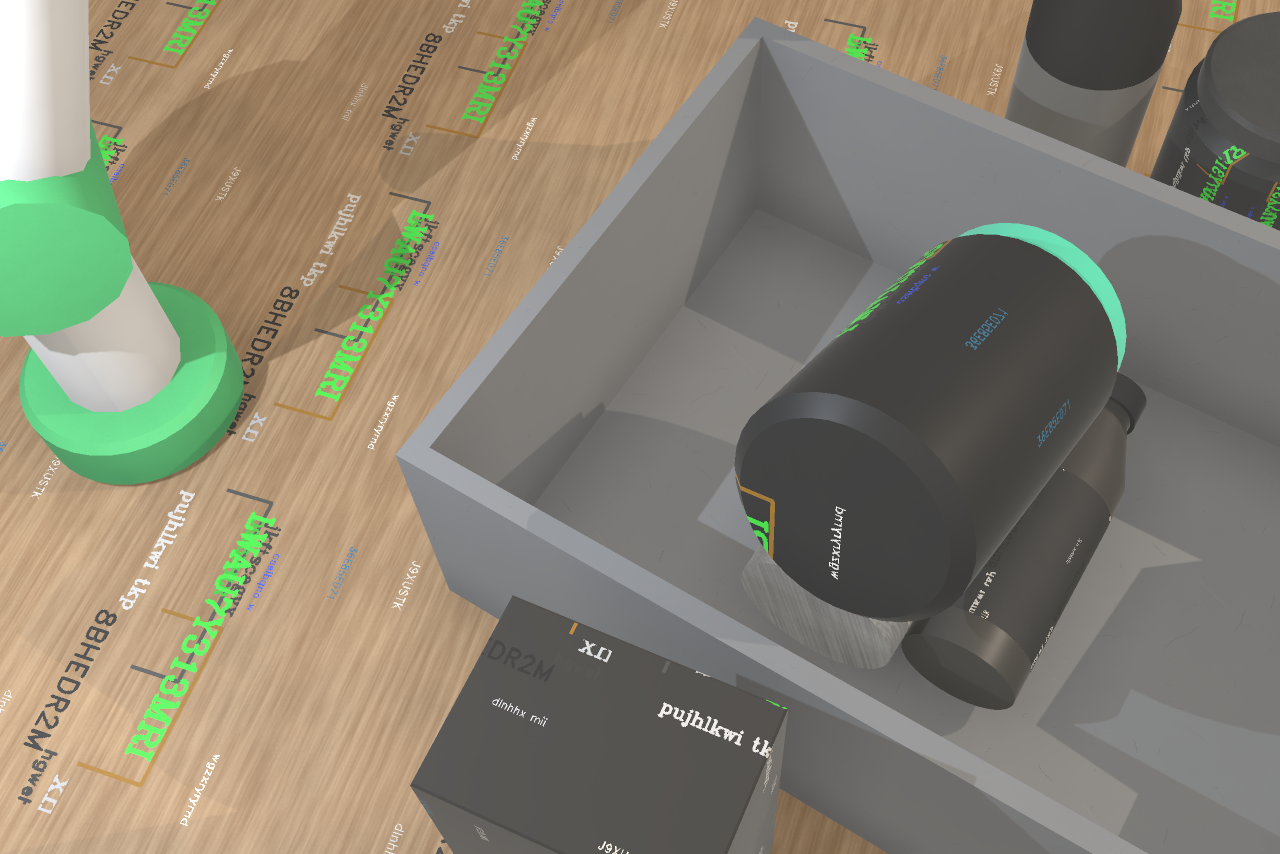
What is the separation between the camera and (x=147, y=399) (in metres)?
0.640

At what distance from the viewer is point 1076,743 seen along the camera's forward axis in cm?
57.3

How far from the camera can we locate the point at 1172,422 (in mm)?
646

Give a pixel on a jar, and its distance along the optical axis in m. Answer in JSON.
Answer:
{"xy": [932, 422], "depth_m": 0.440}

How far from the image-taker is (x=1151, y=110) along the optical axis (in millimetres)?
746

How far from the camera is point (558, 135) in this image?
0.758 meters

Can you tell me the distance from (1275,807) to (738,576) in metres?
0.231

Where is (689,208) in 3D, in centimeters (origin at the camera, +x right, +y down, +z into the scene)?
(2.2, -9.8, 64.0)

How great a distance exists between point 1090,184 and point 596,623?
0.267 m

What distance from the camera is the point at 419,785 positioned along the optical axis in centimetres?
41.6

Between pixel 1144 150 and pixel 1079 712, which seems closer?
pixel 1079 712

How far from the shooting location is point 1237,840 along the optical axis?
55.0cm

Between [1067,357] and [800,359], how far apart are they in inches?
7.80

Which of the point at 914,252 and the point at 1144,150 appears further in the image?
the point at 1144,150

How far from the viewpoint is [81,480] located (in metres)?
0.663

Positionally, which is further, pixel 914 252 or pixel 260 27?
pixel 260 27

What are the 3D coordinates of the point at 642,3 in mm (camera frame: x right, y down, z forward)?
(1, -240, 805)

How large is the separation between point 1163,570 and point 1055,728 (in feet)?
0.292
